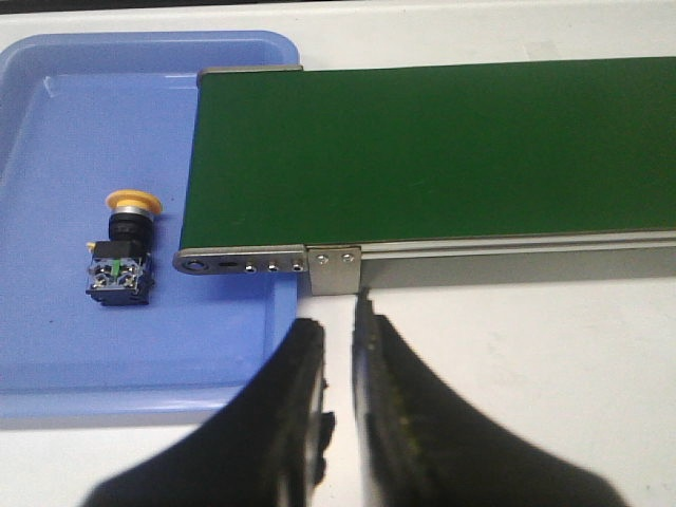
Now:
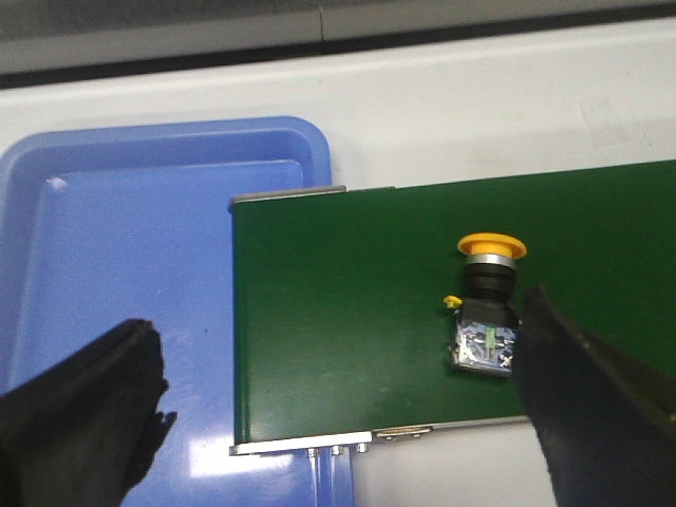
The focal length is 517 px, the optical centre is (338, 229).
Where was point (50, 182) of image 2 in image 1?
[46, 80]
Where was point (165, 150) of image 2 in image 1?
[151, 54]
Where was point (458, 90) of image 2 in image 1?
[419, 30]
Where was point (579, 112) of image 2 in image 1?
[524, 52]
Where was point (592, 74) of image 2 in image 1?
[538, 25]
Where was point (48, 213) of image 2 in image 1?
[40, 103]
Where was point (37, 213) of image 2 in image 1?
[30, 103]
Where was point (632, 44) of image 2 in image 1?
[575, 5]
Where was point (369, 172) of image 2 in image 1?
hidden
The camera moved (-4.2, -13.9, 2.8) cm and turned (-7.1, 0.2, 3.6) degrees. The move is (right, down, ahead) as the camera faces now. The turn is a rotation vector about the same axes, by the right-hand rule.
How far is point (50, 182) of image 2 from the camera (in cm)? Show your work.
Match in image 1: (46, 80)
Lens distortion: small
Corrected for the turn = (46, 80) rotated by (7.1, -0.2, -3.6) degrees = (20, 27)
Parallax in y = 27 − 182 = -155 px
Pixels from centre = 27 − 229 = -202 px
Depth = (focal length × move down − pixels from centre × move ahead) ÷ parallax = (517 × (-13.9) − (-202) × 2.8) ÷ (-155) = (-7186.3 − (-565.6)) ÷ (-155) = -6620.7 ÷ (-155) = 42.7 cm
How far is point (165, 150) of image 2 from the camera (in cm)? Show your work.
Match in image 1: (151, 54)
Lens distortion: small
Corrected for the turn = (151, 54) rotated by (7.1, -0.2, -3.6) degrees = (126, -8)
Parallax in y = -8 − 150 = -158 px
Pixels from centre = -8 − 229 = -237 px
Depth = (focal length × move down − pixels from centre × move ahead) ÷ parallax = (517 × (-13.9) − (-237) × 2.8) ÷ (-158) = (-7186.3 − (-663.6)) ÷ (-158) = -6522.7 ÷ (-158) = 41.3 cm
